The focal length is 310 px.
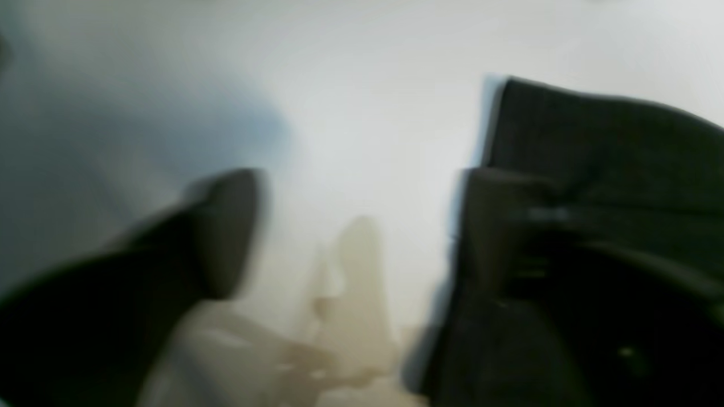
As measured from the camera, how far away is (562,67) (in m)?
0.197

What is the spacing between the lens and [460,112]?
200 millimetres

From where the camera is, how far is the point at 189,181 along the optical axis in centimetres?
21.5

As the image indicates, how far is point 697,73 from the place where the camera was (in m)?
0.187

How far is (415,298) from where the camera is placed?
0.619ft

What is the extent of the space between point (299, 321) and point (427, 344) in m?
0.080

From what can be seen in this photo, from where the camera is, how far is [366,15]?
0.218 m

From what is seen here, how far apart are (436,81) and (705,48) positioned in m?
0.172

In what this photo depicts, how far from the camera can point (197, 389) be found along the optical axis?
196 millimetres

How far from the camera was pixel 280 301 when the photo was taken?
0.198 m

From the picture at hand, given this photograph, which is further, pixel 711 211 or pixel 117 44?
pixel 117 44

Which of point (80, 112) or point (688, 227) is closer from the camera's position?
point (688, 227)

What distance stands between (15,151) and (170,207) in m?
0.137

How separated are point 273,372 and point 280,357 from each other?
0.011 m

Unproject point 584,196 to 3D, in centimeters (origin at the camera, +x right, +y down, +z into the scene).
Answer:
(12.5, -0.4, 17.1)

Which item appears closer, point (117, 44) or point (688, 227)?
point (688, 227)

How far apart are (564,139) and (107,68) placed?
1.043ft

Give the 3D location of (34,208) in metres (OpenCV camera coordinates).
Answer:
(-0.234, 0.003, 0.222)

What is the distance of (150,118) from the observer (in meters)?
0.225

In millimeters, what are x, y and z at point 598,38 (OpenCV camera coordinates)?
(153, -107, 196)

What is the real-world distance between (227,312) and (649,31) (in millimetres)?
327
